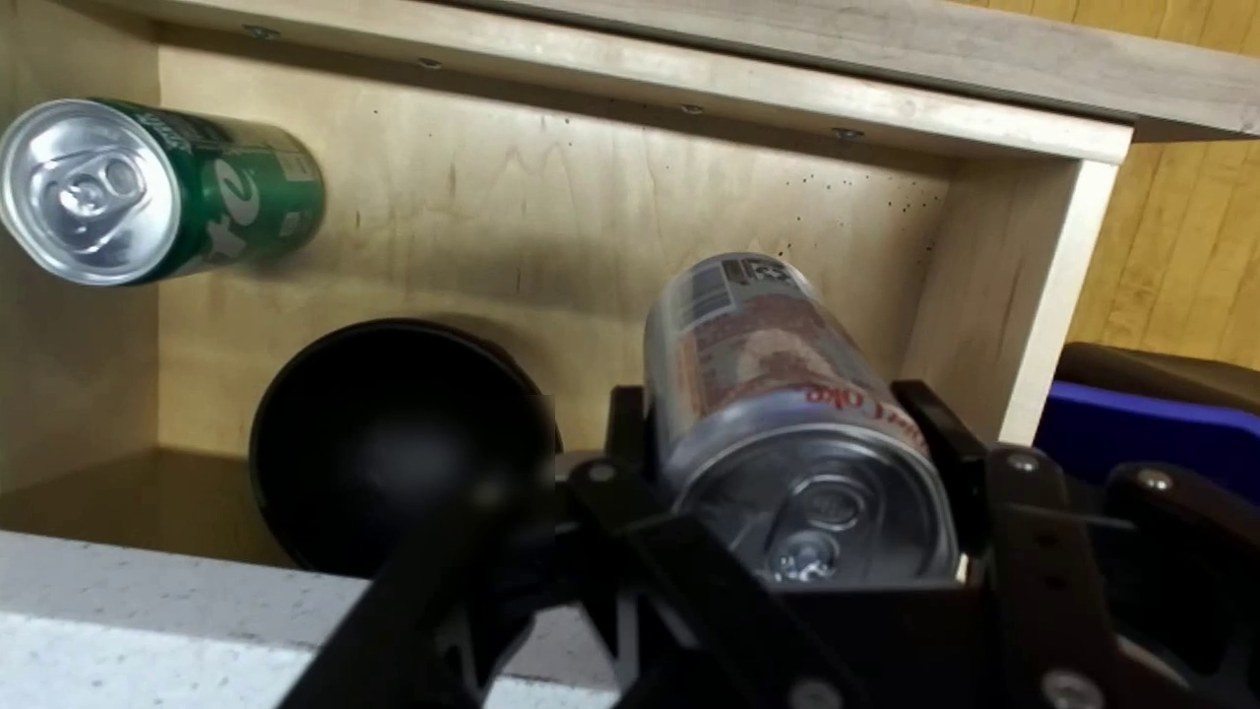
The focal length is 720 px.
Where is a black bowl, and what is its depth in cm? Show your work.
Pixel: (394, 433)
Opposite edges: (260, 509), (509, 357)
Apparent size = √((509 − 260)² + (509 − 357)²) = 292 px
Real size ≈ 11.5 cm
Depth = focal length × real size ÷ apparent size = 720 × 11.5 ÷ 292 = 28.4 cm
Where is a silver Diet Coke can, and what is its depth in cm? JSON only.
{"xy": [778, 354], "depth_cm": 14.5}
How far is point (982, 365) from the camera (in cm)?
26.1
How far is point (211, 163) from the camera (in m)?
0.227
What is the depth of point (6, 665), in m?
0.191
